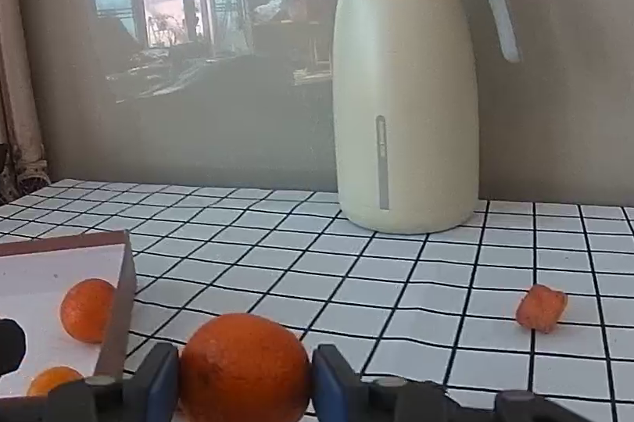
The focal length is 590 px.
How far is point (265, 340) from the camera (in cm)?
13.2
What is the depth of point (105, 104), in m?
0.770
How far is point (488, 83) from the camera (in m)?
0.541
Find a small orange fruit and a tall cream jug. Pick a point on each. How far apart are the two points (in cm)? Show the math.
Small orange fruit: at (88, 303), depth ~ 34.8 cm
Tall cream jug: at (406, 77), depth ~ 44.8 cm
Offset in the image plane ~ 27.9 cm
Depth offset = 44.8 - 34.8 = 10.0 cm
Distance = sqrt(offset in the image plane**2 + depth offset**2) = sqrt(27.9**2 + 10.0**2) = 29.6 cm
